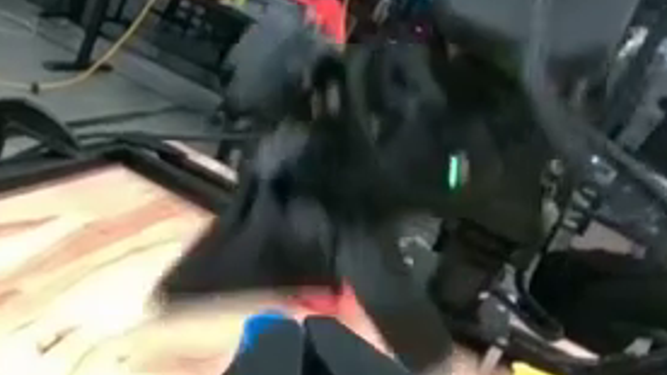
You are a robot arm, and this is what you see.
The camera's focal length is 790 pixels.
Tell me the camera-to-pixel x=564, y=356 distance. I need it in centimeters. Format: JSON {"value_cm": 78.9}
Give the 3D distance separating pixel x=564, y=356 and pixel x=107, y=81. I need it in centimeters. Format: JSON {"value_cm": 397.3}
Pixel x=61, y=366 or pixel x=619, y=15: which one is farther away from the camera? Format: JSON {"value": "pixel x=61, y=366"}
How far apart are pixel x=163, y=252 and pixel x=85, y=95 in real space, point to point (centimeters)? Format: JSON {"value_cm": 355.5}
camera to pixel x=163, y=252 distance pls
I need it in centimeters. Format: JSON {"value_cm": 63.3}
